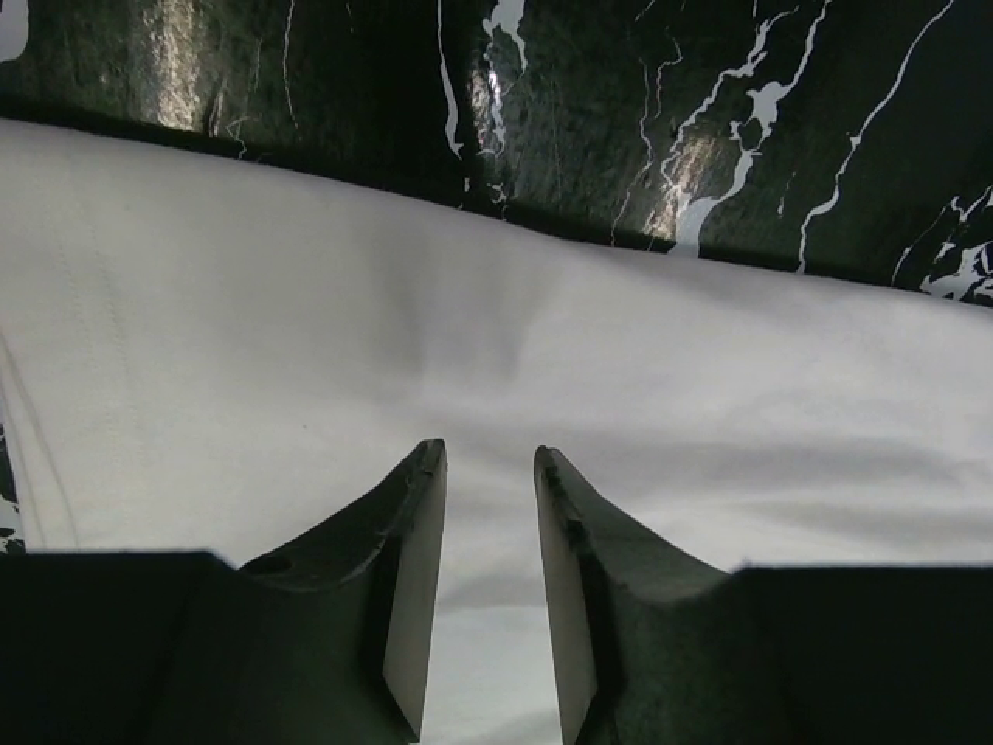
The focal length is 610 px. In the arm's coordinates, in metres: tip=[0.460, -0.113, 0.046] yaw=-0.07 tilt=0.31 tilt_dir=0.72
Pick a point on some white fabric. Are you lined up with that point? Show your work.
White fabric: at (236, 337)
Where the gripper would land: (472, 394)
Offset right in the image ≈ -0.057 m
Offset up in the image ≈ 0.024 m
Image right, in the arm's axes = (cos(yaw), sin(yaw)) = (cos(-0.07), sin(-0.07)) = (0.998, -0.070)
Image up, in the arm's axes = (-sin(yaw), cos(yaw)) = (0.070, 0.998)
Move = offset right · image right + offset up · image up = -0.057 · (0.998, -0.070) + 0.024 · (0.070, 0.998) = (-0.055, 0.028) m
Target = tip + move = (0.460, -0.113) + (-0.055, 0.028) = (0.405, -0.085) m
Distance to move = √((-0.055)² + 0.028²) = 0.062 m
Lined up (within 0.02 m)? 0.062 ≥ 0.02, so no
